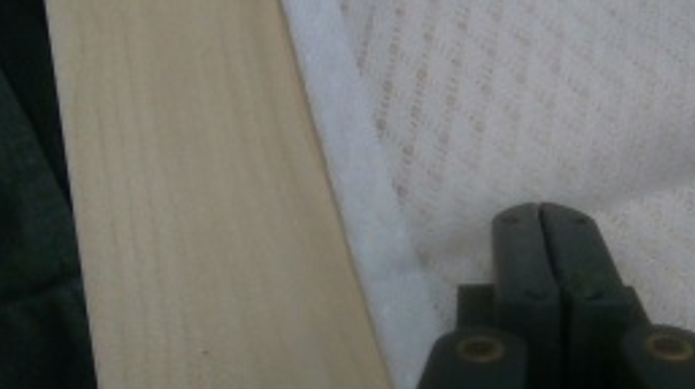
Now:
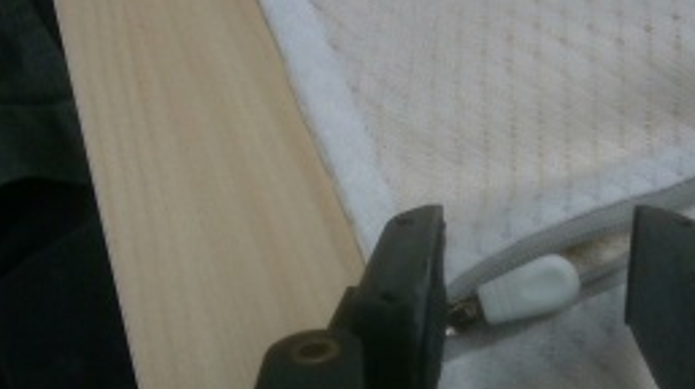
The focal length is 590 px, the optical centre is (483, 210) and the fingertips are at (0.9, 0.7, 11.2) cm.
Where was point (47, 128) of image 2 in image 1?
[47, 334]
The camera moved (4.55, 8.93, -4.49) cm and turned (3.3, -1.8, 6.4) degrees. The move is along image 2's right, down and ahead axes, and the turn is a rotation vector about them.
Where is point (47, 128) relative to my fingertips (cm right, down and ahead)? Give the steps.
Same point in image 1: (47, 334)
Lens distortion: small
Corrected for the turn = (47, 334) rotated by (-3.3, 1.8, -6.4) degrees = (86, 414)
Shift in y = 414 − 128 = 286 px
Pixels from centre = 414 − 210 = 204 px
Depth = (focal length × move down − pixels from centre × move ahead) ÷ shift = (590 × 8.93 − 204 × (-4.49)) ÷ 286 = (5268.7 − (-915.96)) ÷ 286 = 6184.66 ÷ 286 = 21.6 cm
Right of the camera = (x − centre x) × depth ÷ focal length = (47 − 483) × 21.6 ÷ 590 = -16.0 cm
Down from the camera = (y − centre y) × depth ÷ focal length = (128 − 210) × 21.6 ÷ 590 = -3.0 cm
Offset = (right, down, depth) − fingertips = (-16.0, -3.0, 21.6) − (0.9, 0.7, 11.2) = (-16.9, -3.7, 10.4) cm
Between the fingers? no
